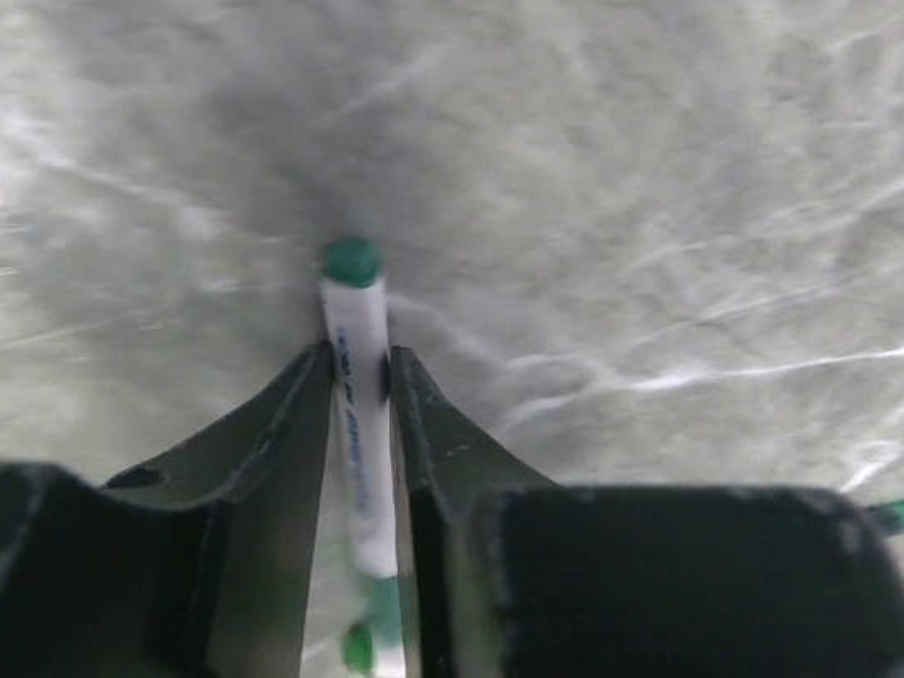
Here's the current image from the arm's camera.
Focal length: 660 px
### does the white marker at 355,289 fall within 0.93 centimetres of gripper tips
No

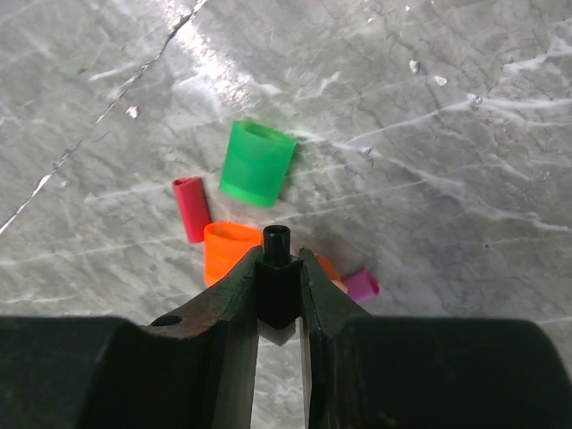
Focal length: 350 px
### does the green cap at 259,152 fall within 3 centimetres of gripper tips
No

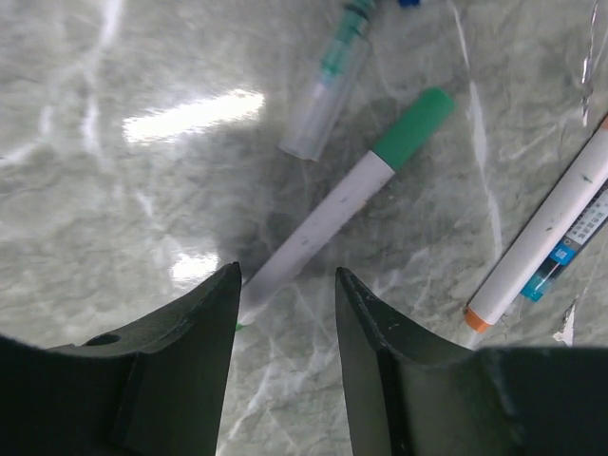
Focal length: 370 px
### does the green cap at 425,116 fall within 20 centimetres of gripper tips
Yes

